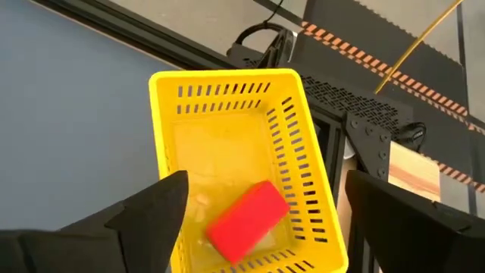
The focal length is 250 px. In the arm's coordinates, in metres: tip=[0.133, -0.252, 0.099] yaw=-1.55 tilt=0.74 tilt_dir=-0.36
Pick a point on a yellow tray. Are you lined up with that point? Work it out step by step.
Yellow tray: at (242, 168)
Where the gripper would land if it went straight down: (215, 197)
Gap right in the picture ≈ 0.023 m
Gap up in the picture ≈ 0.026 m
Picture right, in the arm's axes = (cos(yaw), sin(yaw)) = (cos(-1.55), sin(-1.55)) = (0.021, -1.000)
Picture up, in the arm's axes = (-sin(yaw), cos(yaw)) = (1.000, 0.021)
Move = gap right · picture right + gap up · picture up = 0.023 · (0.021, -1.000) + 0.026 · (1.000, 0.021) = (0.026, -0.022) m
New position = tip + move = (0.133, -0.252) + (0.026, -0.022) = (0.159, -0.274) m
Length of the move = √(0.026² + (-0.022)²) = 0.034 m
Lined up (within 0.02 m)? 0.034 ≥ 0.02, so no
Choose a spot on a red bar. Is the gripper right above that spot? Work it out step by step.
Red bar: at (248, 221)
Where the gripper would land if it went straight down: (215, 197)
Gap right in the picture ≈ 0.020 m
Gap up in the picture ≈ -0.018 m
Picture right, in the arm's axes = (cos(yaw), sin(yaw)) = (cos(-1.55), sin(-1.55)) = (0.021, -1.000)
Picture up, in the arm's axes = (-sin(yaw), cos(yaw)) = (1.000, 0.021)
Move = gap right · picture right + gap up · picture up = 0.020 · (0.021, -1.000) + (-0.018) · (1.000, 0.021) = (-0.018, -0.020) m
New position = tip + move = (0.133, -0.252) + (-0.018, -0.020) = (0.115, -0.272) m
Length of the move = √((-0.018)² + (-0.020)²) = 0.027 m
Lined up (within 0.02 m)? 0.027 ≥ 0.02, so no
